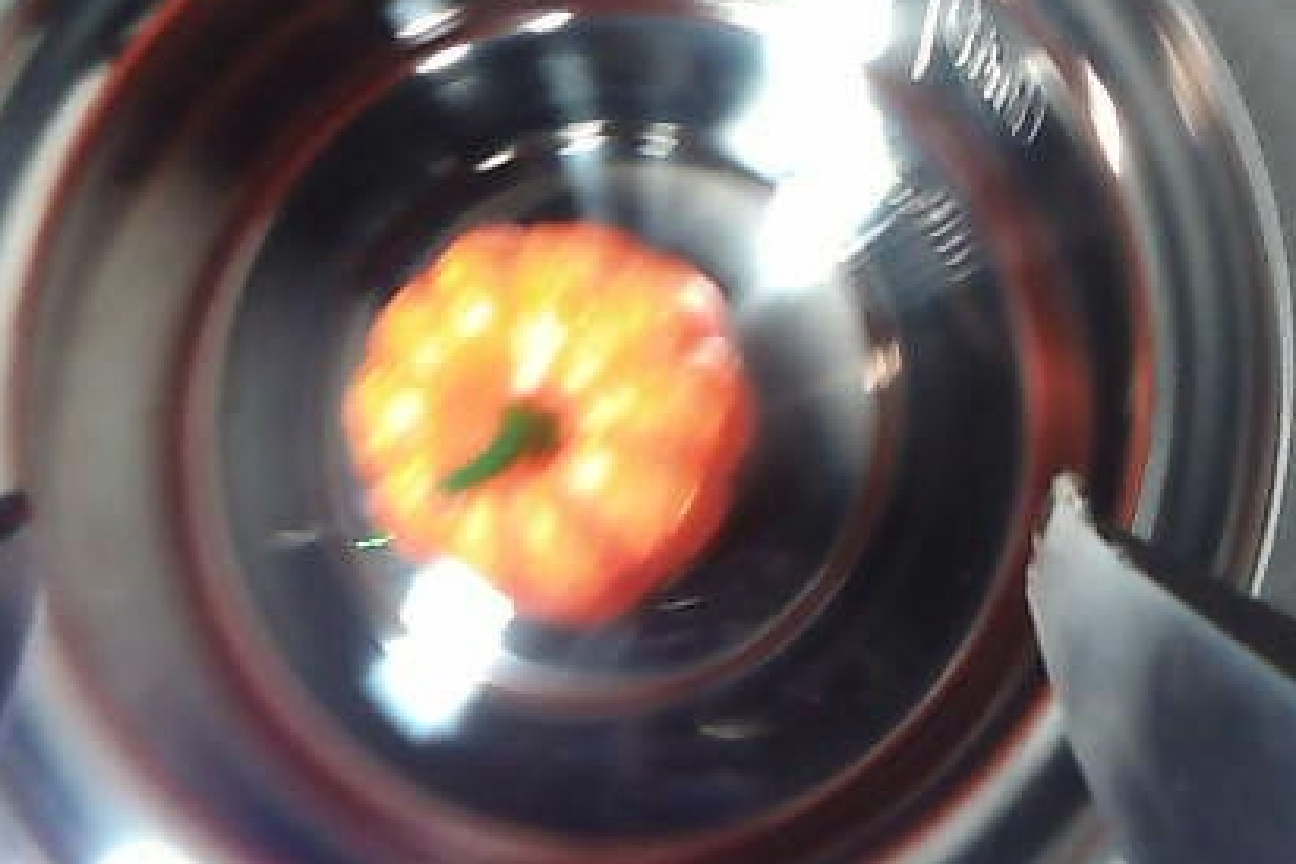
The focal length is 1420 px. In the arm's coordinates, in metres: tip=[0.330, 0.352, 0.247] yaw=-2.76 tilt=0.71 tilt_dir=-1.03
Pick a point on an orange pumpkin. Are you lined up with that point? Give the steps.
Orange pumpkin: pixel (550, 417)
Spot straight below the gripper: (646, 654)
Error right in the picture ≈ -0.014 m
Error up in the picture ≈ 0.039 m
Picture right, in the arm's axes = (cos(yaw), sin(yaw)) = (cos(-2.76), sin(-2.76)) = (-0.928, -0.372)
Picture up, in the arm's axes = (-sin(yaw), cos(yaw)) = (0.372, -0.928)
Move = error right * picture right + error up * picture up = -0.014 * (-0.928, -0.372) + 0.039 * (0.372, -0.928) = (0.028, -0.031) m
Target = tip + move = (0.330, 0.352) + (0.028, -0.031) = (0.358, 0.321) m
Length of the move = sqrt(0.028^2 + (-0.031)^2) = 0.042 m
Lined up (within 0.02 m)? 0.042 >= 0.02, so no
